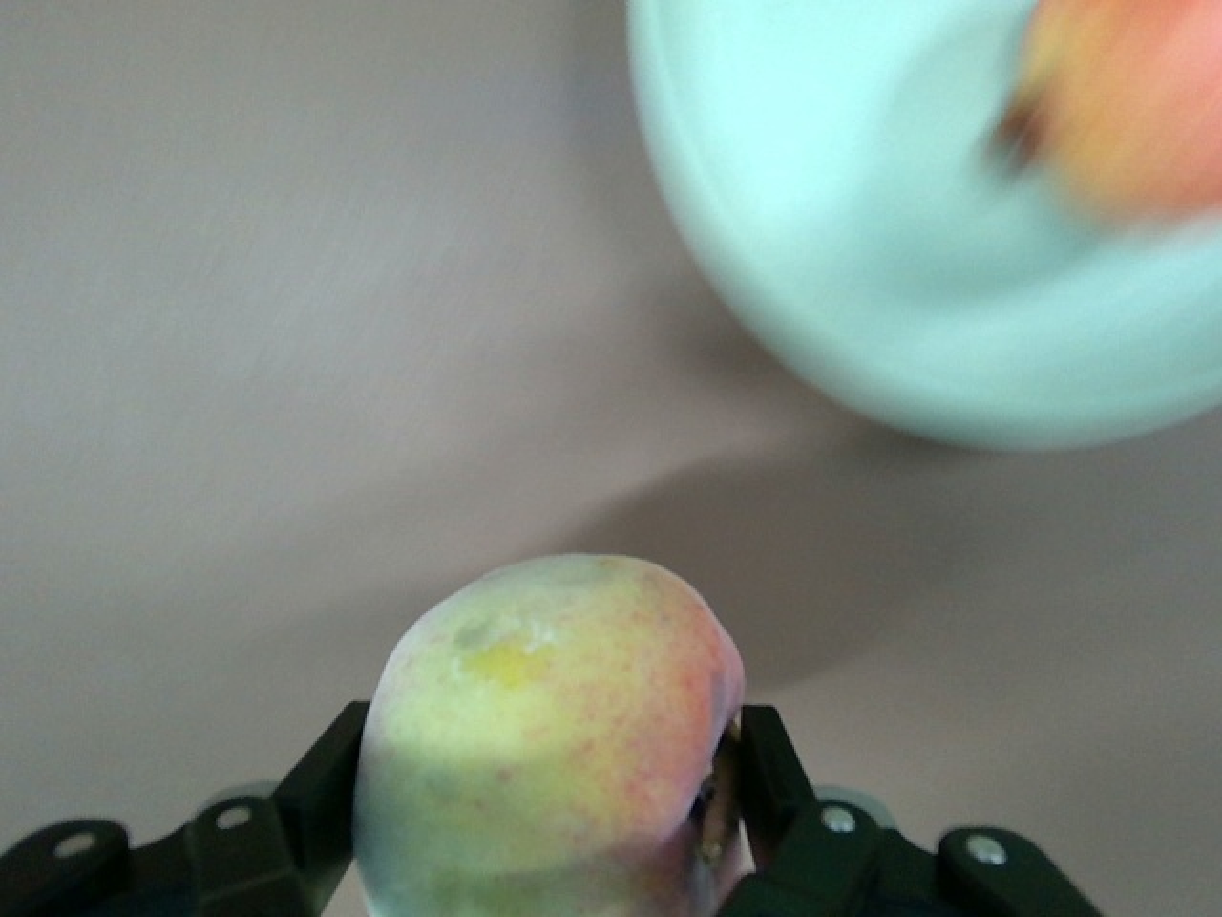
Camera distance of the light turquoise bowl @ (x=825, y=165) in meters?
Roughly 0.209 m.

